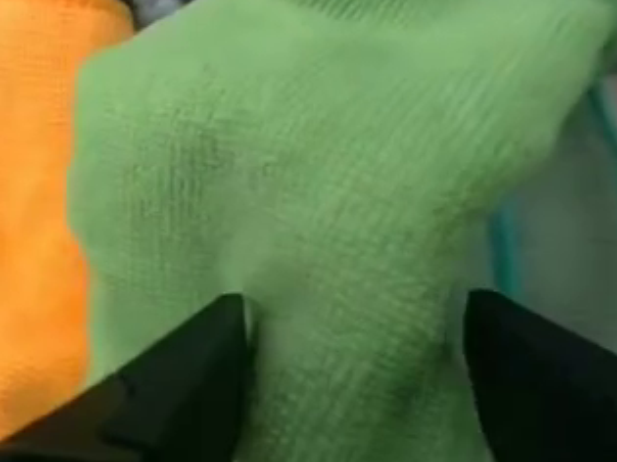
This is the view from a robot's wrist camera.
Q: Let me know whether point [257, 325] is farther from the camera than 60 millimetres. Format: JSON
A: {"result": true}
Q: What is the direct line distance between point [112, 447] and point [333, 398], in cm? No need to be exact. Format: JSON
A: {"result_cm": 5}
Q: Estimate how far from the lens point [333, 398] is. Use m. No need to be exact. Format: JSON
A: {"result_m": 0.10}
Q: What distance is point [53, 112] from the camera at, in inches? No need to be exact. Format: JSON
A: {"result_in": 6}
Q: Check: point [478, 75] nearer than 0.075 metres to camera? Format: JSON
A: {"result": false}
